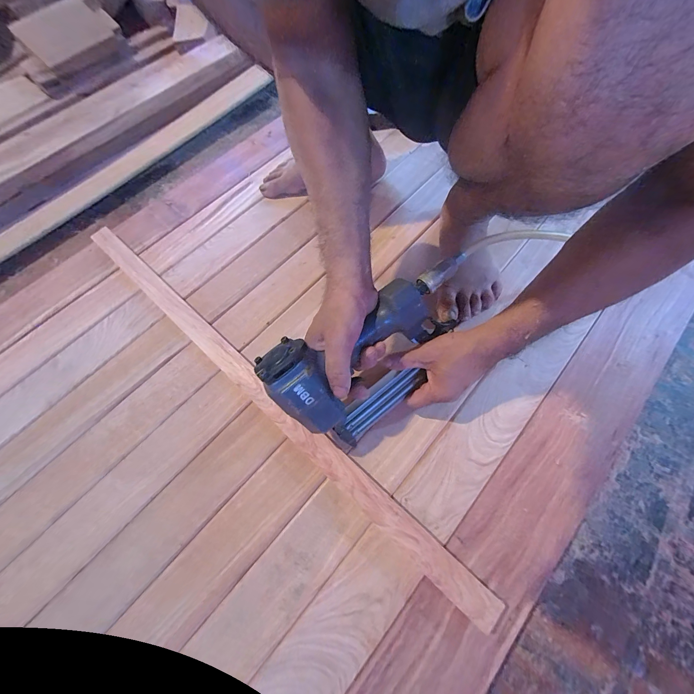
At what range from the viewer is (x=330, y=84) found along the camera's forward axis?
28.7 cm

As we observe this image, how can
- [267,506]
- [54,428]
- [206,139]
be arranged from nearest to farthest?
1. [267,506]
2. [54,428]
3. [206,139]

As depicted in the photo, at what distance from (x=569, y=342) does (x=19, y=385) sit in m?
0.865

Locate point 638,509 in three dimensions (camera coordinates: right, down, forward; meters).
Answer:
(0.372, 0.207, 0.377)

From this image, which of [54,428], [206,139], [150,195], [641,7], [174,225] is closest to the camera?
[641,7]

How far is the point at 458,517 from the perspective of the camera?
0.361 metres

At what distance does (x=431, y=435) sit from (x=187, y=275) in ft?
1.651

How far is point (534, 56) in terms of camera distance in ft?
0.491

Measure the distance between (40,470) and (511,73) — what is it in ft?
2.174

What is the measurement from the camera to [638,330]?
44.7cm

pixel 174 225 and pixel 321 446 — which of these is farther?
pixel 174 225

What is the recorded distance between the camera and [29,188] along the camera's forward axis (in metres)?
0.605

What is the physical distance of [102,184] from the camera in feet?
2.165

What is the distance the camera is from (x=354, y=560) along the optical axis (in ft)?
1.142

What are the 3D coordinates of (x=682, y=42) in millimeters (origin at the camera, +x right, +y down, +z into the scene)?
(132, -120, 116)

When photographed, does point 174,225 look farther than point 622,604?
Yes

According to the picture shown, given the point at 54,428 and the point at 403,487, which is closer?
the point at 403,487

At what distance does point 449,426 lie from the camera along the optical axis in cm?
40.6

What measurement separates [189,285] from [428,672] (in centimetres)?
62.4

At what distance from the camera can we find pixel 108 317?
1.674 ft

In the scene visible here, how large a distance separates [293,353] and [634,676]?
0.502 meters

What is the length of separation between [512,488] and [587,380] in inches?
7.55

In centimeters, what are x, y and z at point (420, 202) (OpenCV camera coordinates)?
(14.4, -28.4, 58.0)
